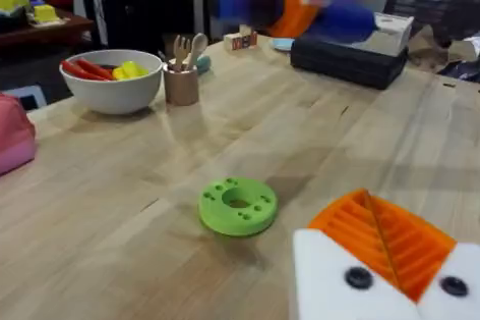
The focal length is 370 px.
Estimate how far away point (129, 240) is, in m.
0.386
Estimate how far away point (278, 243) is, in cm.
39.8
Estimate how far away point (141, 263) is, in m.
0.362
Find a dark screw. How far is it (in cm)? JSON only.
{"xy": [358, 278], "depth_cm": 11.4}
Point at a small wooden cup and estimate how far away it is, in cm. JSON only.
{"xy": [180, 82], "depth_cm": 62.4}
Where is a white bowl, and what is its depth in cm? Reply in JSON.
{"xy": [117, 97], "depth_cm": 55.4}
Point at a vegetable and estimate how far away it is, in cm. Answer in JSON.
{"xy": [92, 67], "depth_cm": 59.8}
